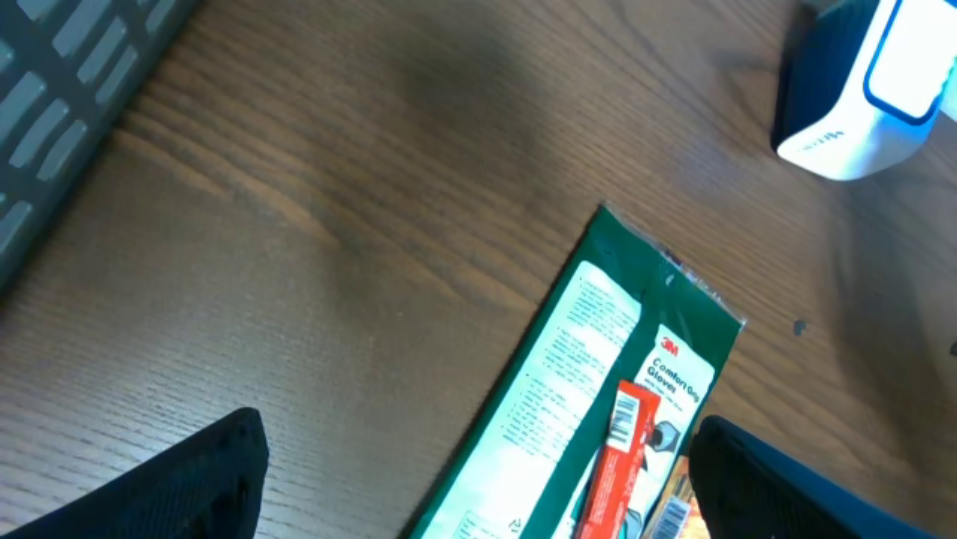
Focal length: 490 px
> Which way is the green packet seen at <633, 322> from the gripper, left or right?
Right.
> How far laterally do the gripper fingers have to travel to be aligned with the orange-edged packet seen at <636, 402>?
9.6 cm to the right.
> Is the separation between the grey basket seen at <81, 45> and the tool tip below 7.7 cm?
No.
> Tool tip moves 9 cm along its heading. Still short of the orange-edged packet seen at <636, 402> afterwards?
Yes.
> Given the gripper's current pointing direction, how far ahead of the fingertips is the green packet seen at <633, 322>?
19.4 cm.
